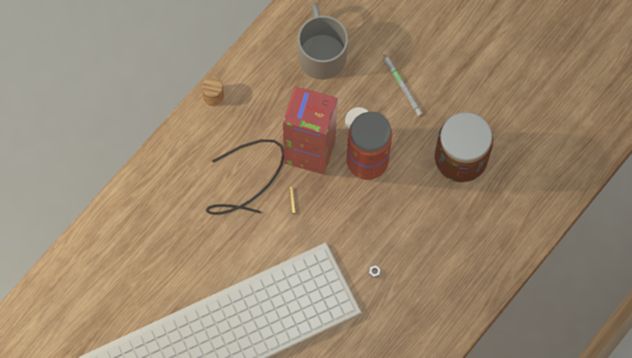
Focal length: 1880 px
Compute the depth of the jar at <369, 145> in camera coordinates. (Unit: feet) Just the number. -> 9.6
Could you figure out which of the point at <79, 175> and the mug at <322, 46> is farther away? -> point at <79, 175>
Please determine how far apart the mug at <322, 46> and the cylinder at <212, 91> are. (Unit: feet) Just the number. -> 0.7
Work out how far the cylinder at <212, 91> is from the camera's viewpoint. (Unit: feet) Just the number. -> 10.0
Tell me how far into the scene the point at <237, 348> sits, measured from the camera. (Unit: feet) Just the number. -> 9.7
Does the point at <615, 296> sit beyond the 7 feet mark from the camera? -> Yes.
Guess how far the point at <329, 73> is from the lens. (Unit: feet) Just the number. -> 10.2
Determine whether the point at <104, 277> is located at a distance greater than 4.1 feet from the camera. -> Yes.
